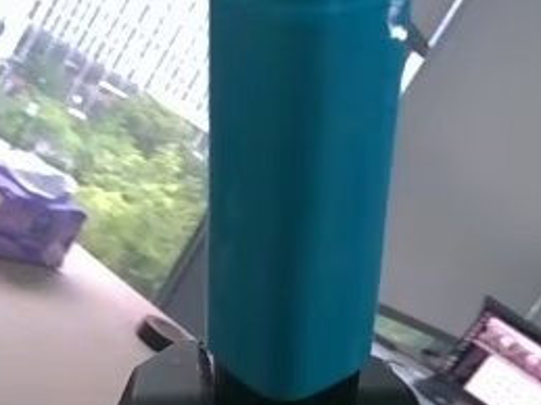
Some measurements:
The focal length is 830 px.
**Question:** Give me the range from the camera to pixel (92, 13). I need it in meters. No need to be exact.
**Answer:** 1.17 m

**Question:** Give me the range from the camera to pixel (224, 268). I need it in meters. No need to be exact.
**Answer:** 0.07 m

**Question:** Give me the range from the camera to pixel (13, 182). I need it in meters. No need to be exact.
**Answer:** 0.65 m

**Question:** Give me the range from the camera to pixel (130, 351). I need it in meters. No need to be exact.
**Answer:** 0.63 m

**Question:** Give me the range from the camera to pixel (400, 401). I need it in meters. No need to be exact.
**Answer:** 0.08 m

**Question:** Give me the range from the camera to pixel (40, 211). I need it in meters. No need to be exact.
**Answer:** 0.66 m

